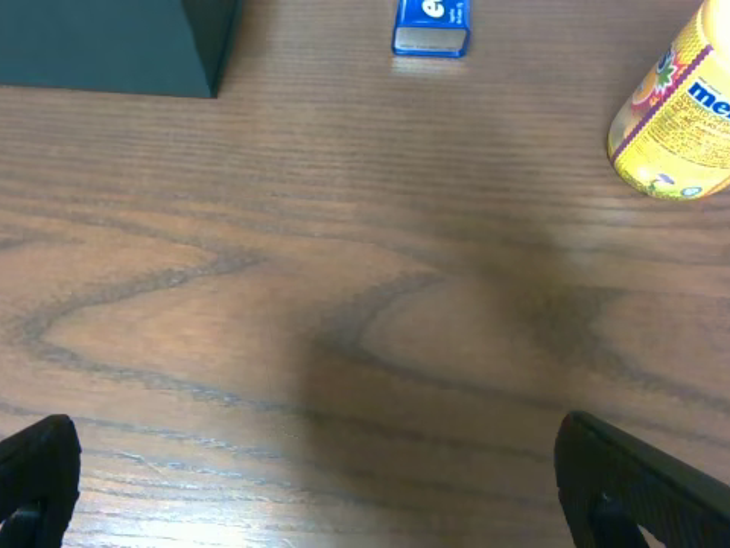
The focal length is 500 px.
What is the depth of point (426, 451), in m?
0.191
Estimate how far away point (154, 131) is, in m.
0.256
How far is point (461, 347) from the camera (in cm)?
20.6
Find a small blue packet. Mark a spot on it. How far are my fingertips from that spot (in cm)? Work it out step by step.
Where the fingertips would meet: pixel (309, 453), depth ≈ 9.5 cm
Small blue packet: pixel (431, 32), depth ≈ 25.1 cm
Ahead = object depth - fingertip depth = 25.1 - 9.5 = 15.6 cm
Right of the fingertips ≈ 6.2 cm
Down from the fingertips ≈ -15.7 cm
Straight-line distance = √(ahead² + right² + down²) = √(15.6² + 6.2² + (-15.7)²) = 23.0 cm
